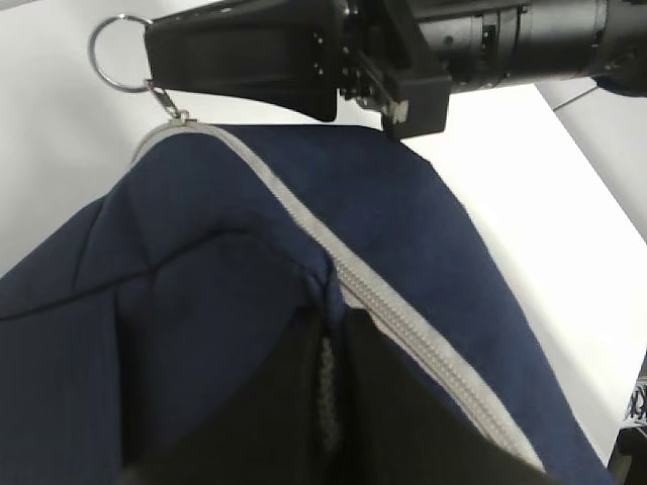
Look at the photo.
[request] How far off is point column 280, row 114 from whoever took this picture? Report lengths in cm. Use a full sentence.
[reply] The depth of point column 280, row 114 is 42.9cm.
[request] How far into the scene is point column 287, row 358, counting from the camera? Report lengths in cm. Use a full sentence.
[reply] From the lens, point column 287, row 358 is about 9.1cm away.
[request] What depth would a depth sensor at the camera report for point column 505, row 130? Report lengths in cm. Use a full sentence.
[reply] From where the picture was taken, point column 505, row 130 is about 57.3cm away.
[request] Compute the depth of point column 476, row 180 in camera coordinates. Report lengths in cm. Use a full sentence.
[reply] The estimated depth of point column 476, row 180 from the camera is 52.3cm.
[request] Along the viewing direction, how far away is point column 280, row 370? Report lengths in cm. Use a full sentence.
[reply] The camera is separated from point column 280, row 370 by 8.6cm.
